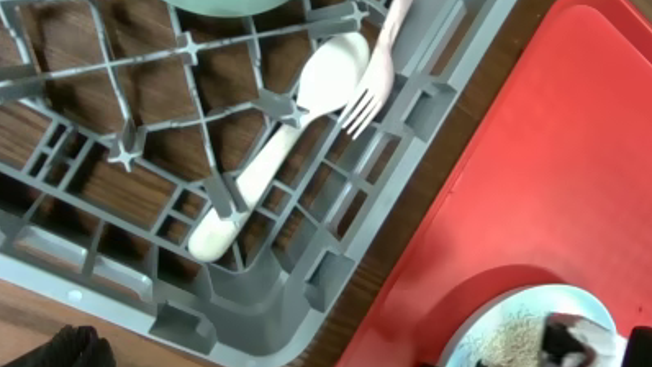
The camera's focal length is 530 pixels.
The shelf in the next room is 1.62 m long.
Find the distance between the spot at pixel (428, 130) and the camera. about 254 mm
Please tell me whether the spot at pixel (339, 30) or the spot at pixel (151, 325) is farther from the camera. the spot at pixel (339, 30)
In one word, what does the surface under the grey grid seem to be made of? Wood
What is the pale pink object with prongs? It is a fork.
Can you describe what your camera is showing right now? I see a grey dish rack holding a white spoon and a pale pink fork on a wooden surface, next to a red tray with a pale bowl on it.
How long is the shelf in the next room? 1.62 m
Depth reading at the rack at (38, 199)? about 295 mm
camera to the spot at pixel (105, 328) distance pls about 332 mm
